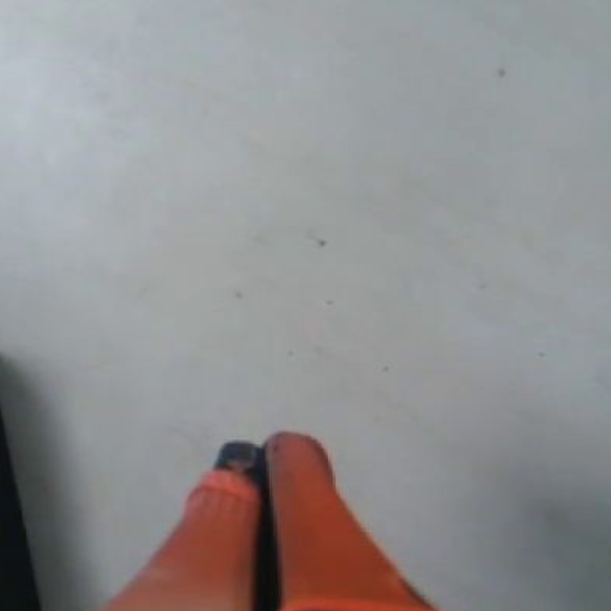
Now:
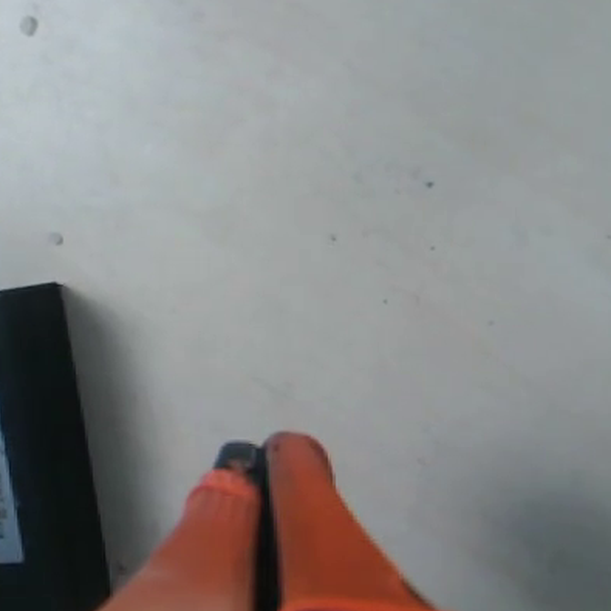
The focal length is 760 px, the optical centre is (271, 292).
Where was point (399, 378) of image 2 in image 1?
[304, 422]
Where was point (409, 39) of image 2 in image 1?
[295, 113]
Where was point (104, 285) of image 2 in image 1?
[29, 347]
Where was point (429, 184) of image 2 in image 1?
[322, 243]
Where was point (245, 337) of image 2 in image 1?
[162, 391]
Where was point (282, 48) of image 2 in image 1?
[183, 124]
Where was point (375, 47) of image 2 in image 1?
[265, 121]
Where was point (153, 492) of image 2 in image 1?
[83, 542]
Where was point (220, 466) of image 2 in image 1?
on the gripper
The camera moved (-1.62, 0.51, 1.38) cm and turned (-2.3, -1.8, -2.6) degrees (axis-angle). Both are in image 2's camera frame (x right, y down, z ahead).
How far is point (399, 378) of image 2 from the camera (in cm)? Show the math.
Same point in image 1: (304, 422)
Lens distortion: small
Without the rotation = (304, 422) rotated by (2.3, 1.8, 2.6) degrees = (322, 393)
Parallax in x = 322 − 399 = -77 px
Pixels from centre = 322 − 271 = 51 px
Depth = (focal length × move right − pixels from centre × move ahead) / parallax = (760 × (-1.62) − 51 × 1.38) / (-77) = (-1231.2 − 70.38) / (-77) = -1301.58 / (-77) = 16.9 cm
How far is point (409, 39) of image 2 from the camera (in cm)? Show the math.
Same point in image 1: (295, 113)
Lens distortion: small
Without the rotation = (295, 113) rotated by (2.3, 1.8, 2.6) degrees = (328, 82)
Parallax in x = 328 − 409 = -81 px
Pixels from centre = 328 − 271 = 57 px
Depth = (focal length × move right − pixels from centre × move ahead) / parallax = (760 × (-1.62) − 57 × 1.38) / (-81) = (-1231.2 − 78.66) / (-81) = -1309.86 / (-81) = 16.2 cm
